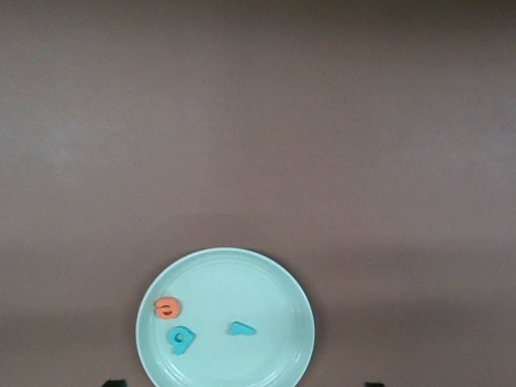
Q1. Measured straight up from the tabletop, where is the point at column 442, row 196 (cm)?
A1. Its height is 0.0 cm.

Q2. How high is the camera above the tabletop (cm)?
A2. The camera is at 45.5 cm.

